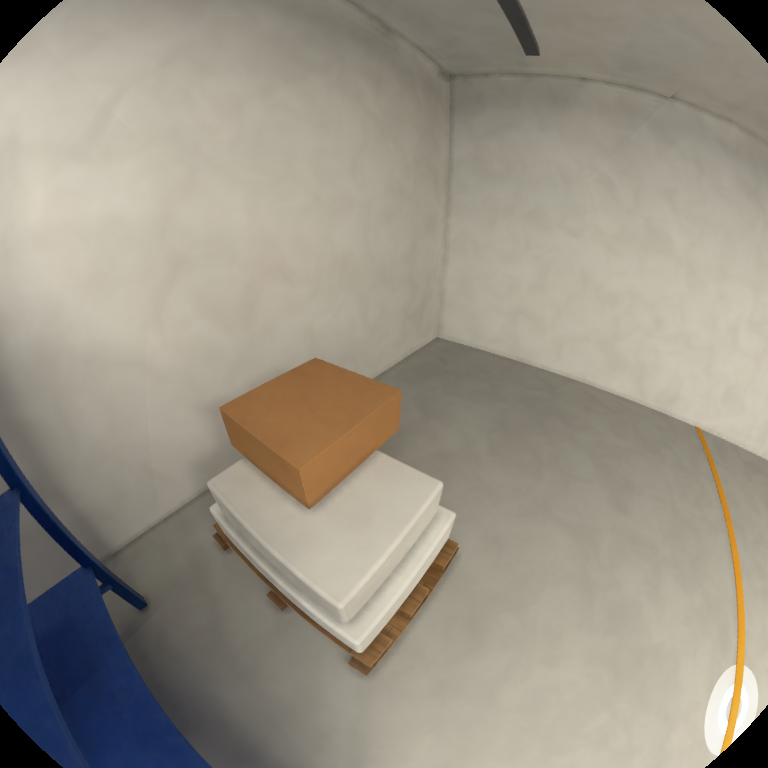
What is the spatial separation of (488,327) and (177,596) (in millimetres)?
3939

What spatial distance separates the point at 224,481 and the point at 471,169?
3.753 metres

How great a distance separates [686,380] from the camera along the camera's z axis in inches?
86.80

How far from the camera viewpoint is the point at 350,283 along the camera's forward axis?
2.316m

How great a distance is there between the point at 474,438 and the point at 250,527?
5.922 ft

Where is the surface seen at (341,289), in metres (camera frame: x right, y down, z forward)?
(-0.331, -0.736, 2.256)

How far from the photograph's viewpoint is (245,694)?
69.8 centimetres

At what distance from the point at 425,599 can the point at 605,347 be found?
3156 millimetres

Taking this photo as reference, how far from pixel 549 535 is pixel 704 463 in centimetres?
228.3

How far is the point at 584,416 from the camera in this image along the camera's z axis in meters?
2.508

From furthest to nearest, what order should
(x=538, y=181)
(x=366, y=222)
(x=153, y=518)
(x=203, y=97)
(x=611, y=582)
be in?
(x=538, y=181)
(x=366, y=222)
(x=153, y=518)
(x=611, y=582)
(x=203, y=97)

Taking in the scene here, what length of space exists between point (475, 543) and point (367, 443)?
91.5 centimetres

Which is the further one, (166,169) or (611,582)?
(611,582)

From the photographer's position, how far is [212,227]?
49.43 inches

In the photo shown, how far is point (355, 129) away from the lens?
1700mm

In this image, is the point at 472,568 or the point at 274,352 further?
the point at 274,352

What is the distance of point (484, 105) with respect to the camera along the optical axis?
2.270m

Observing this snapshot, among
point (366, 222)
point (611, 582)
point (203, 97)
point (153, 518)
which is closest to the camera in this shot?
point (203, 97)

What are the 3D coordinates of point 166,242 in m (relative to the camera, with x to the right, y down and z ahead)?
(-1.054, -0.685, 1.082)

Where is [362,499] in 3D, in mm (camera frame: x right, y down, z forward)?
(-80, 432, 1070)

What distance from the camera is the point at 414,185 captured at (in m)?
2.532

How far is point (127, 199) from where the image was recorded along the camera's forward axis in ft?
2.694

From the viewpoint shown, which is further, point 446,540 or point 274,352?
point 274,352
